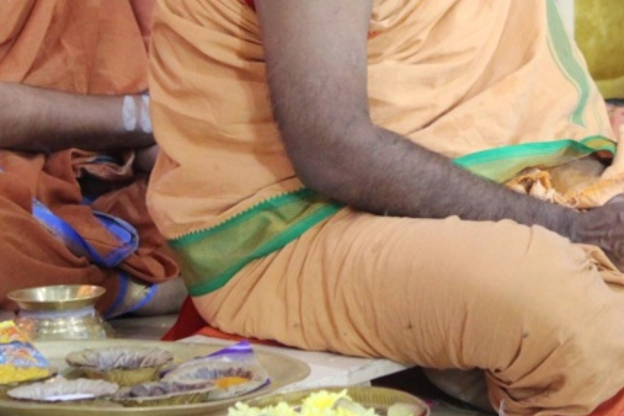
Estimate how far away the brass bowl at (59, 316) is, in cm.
389.5
